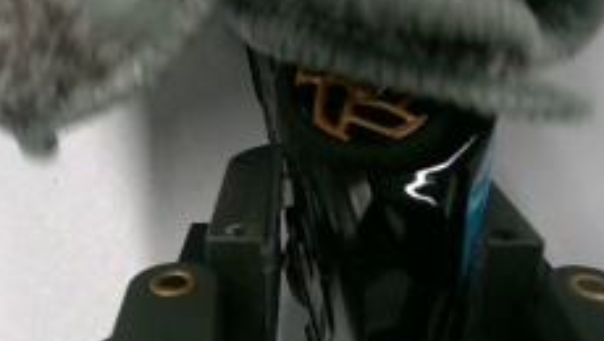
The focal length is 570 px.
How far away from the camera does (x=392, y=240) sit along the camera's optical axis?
0.066m

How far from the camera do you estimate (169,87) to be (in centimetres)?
15.3

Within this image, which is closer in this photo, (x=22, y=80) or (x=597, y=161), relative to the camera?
(x=22, y=80)

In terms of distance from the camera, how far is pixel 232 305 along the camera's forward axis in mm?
66

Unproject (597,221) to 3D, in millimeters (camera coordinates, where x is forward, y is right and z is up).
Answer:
(127, 65, -11)

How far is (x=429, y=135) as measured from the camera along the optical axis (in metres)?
0.065

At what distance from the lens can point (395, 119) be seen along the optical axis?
0.066 meters

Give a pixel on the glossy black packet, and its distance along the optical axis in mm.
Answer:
(376, 268), 67 mm

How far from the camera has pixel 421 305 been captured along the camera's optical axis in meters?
0.068

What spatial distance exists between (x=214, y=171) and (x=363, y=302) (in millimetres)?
79

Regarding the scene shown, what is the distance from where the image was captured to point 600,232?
0.126 m

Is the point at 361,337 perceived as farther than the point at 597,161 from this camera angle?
No

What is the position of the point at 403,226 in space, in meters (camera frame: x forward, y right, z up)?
(0.066, 0.012, -0.006)

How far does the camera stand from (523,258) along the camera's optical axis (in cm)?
6.5

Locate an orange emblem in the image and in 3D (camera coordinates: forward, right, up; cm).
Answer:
(363,106), at (6.7, 0.7, 0.8)

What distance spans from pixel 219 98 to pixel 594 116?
0.094 meters

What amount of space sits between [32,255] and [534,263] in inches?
4.36

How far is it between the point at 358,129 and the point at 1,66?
4.5cm
